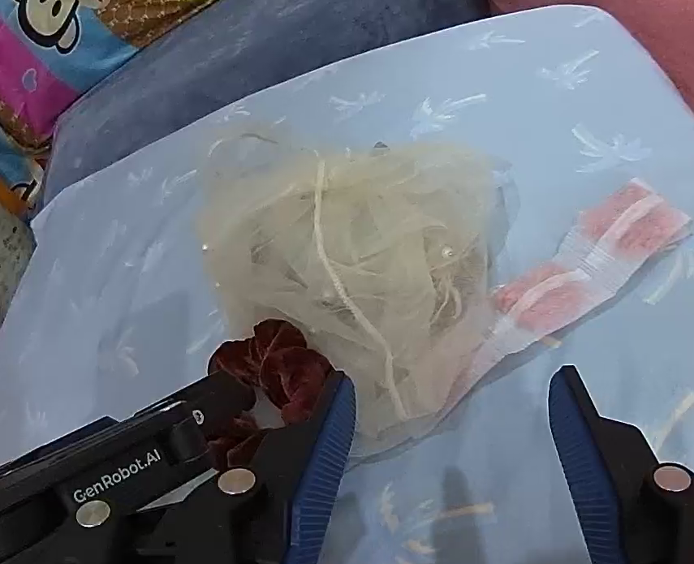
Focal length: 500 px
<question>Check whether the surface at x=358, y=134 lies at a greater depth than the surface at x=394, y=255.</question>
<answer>yes</answer>
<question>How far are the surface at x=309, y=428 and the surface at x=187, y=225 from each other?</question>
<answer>Around 312 millimeters.</answer>
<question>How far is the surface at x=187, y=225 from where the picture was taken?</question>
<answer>Maybe 380 millimeters.</answer>
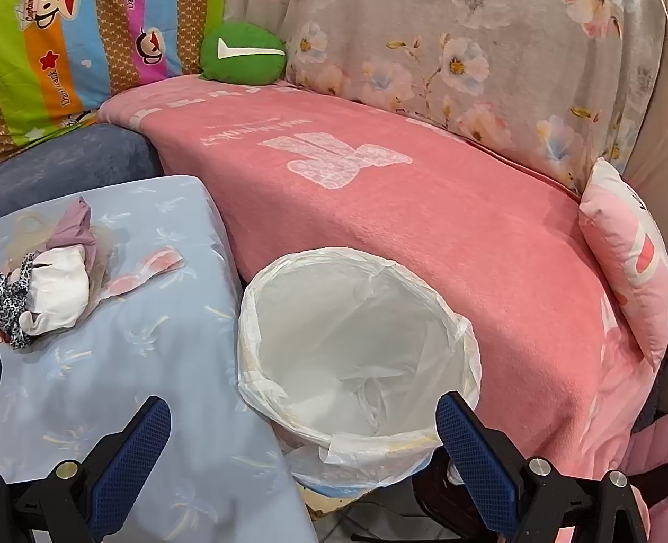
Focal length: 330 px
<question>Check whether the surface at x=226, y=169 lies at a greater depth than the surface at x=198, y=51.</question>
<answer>no</answer>
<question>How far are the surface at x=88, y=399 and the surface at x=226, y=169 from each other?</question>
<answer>Around 440 millimeters.</answer>
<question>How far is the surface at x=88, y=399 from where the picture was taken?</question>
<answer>Maybe 215 millimeters.</answer>
